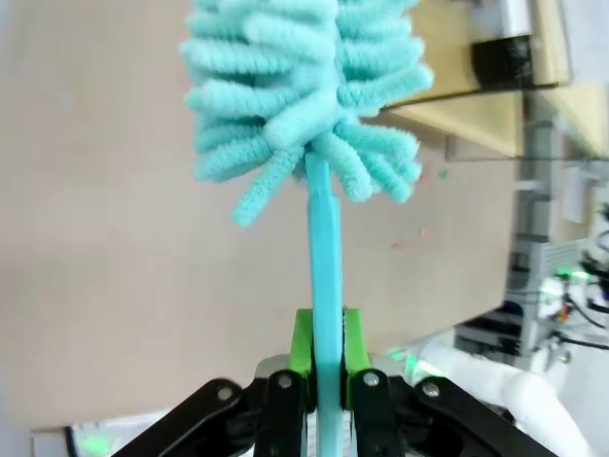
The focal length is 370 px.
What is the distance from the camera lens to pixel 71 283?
361 millimetres

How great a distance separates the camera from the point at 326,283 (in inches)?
4.41

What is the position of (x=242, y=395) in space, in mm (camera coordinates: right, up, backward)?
(-18, -48, -99)

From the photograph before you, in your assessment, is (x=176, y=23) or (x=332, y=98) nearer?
(x=332, y=98)

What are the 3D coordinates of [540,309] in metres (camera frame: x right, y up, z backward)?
(1.300, -0.444, -1.740)

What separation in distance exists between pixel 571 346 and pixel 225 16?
3.201 meters

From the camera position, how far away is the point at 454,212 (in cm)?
79.0

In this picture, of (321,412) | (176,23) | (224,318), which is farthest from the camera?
(224,318)

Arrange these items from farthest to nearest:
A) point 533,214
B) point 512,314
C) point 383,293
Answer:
point 533,214
point 512,314
point 383,293

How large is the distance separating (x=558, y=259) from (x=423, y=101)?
80.03 inches

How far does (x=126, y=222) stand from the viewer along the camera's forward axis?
39.6 centimetres

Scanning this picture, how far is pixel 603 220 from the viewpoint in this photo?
174.0 centimetres

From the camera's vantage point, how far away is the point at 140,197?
0.403 meters

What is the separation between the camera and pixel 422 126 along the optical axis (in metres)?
0.691

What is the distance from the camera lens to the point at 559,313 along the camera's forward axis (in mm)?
1981

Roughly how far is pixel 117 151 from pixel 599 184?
2.900m

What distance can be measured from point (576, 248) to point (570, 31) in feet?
8.379

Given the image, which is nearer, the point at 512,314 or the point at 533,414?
the point at 533,414

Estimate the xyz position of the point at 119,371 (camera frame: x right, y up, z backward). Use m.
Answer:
(-0.228, -0.176, -0.400)

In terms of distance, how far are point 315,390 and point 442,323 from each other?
780 millimetres

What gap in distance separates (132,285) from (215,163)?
354mm

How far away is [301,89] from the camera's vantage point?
0.102 meters

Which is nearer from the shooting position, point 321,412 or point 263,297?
point 321,412
